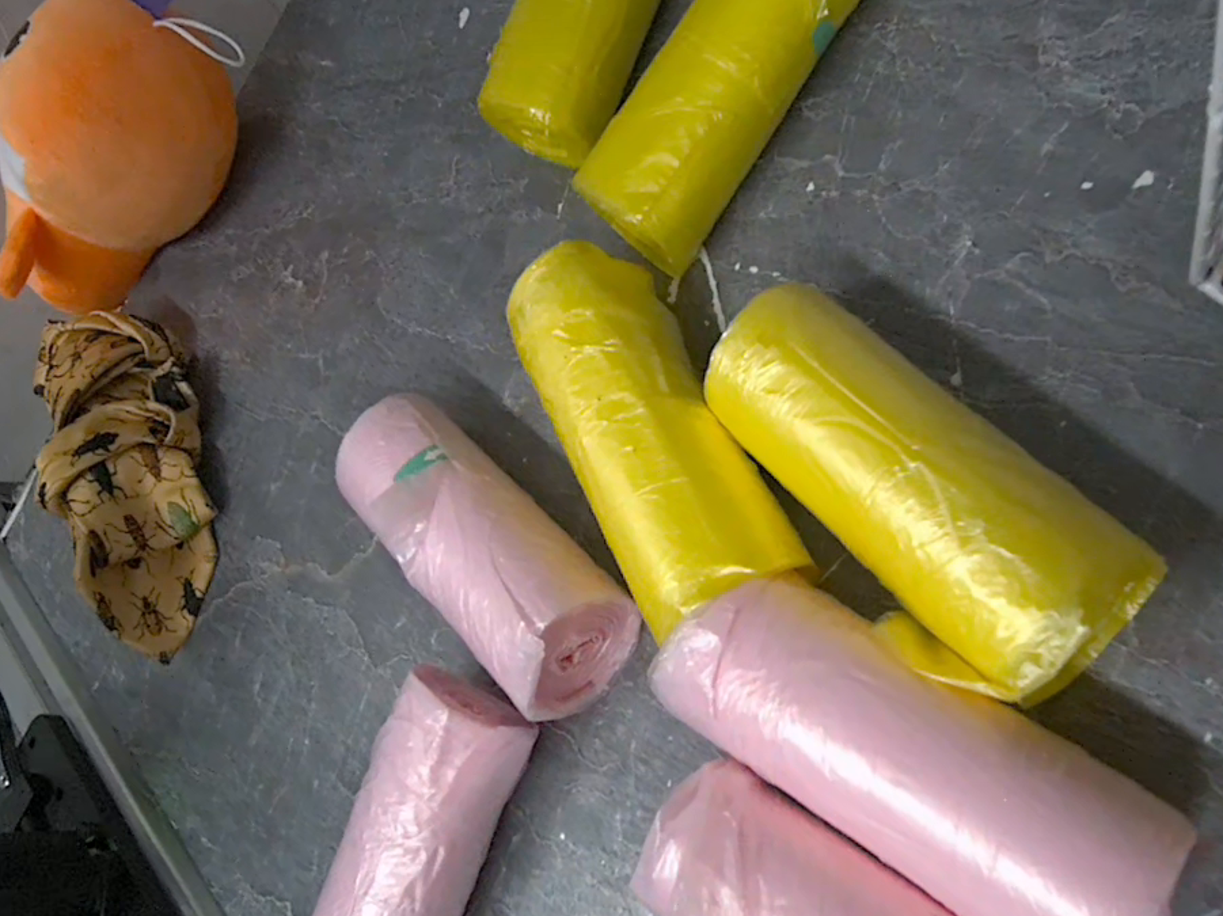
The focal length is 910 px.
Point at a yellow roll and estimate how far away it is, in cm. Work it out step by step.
Pixel: (980, 539)
Edge pixels: (860, 562), (975, 414)
Apparent size = √((975 − 860)² + (562 − 414)²) = 187 px
True size ≈ 4.9 cm
Distance = focal length × true size ÷ apparent size = 910 × 4.9 ÷ 187 = 23.8 cm
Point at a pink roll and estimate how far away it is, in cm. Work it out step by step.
Pixel: (961, 794)
Edge pixels: (869, 850), (977, 696)
Apparent size = √((977 − 869)² + (850 − 696)²) = 188 px
True size ≈ 4.6 cm
Distance = focal length × true size ÷ apparent size = 910 × 4.6 ÷ 188 = 22.3 cm
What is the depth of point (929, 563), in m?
0.241
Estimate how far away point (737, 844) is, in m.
0.246
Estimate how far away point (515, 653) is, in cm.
29.4
